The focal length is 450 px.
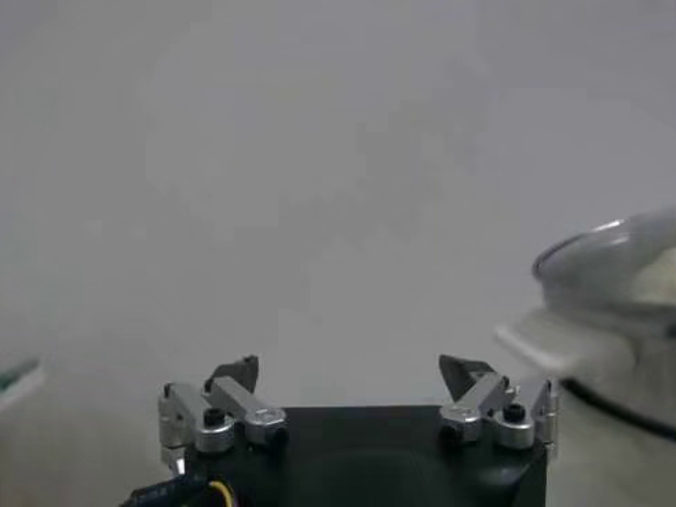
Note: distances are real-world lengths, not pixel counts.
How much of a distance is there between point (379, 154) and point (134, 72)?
32.8 centimetres

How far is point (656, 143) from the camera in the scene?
594 millimetres

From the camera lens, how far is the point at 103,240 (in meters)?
0.586

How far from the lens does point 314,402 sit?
618mm

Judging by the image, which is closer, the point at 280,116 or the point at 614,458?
the point at 614,458

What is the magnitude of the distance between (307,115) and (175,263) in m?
0.259

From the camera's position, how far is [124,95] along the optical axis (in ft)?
1.862

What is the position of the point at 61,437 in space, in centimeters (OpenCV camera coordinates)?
(-38.7, 25.6, 61.4)

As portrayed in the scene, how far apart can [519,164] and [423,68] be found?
0.574ft

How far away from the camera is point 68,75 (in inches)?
22.18

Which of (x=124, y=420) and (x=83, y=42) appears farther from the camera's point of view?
(x=124, y=420)

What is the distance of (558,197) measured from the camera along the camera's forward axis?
0.598 m

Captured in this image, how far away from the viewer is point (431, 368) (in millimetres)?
618

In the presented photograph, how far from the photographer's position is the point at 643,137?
592 millimetres

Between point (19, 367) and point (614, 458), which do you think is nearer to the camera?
point (614, 458)

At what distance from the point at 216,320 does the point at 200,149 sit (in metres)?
0.224

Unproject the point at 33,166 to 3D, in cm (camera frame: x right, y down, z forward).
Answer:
(-39.6, -11.4, 57.4)
